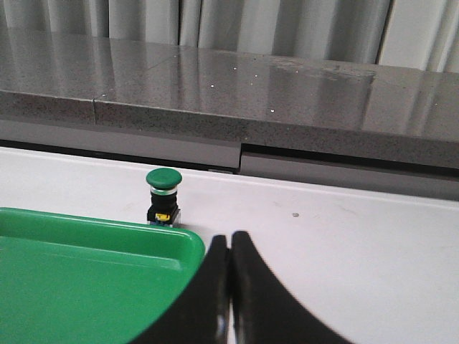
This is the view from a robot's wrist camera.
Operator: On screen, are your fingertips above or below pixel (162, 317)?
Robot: Above
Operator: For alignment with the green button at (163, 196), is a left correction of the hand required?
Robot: Yes
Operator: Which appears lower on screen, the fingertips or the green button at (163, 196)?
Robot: The fingertips
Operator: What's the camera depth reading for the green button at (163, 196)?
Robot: 377mm
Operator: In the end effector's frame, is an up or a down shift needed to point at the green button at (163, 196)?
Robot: Down
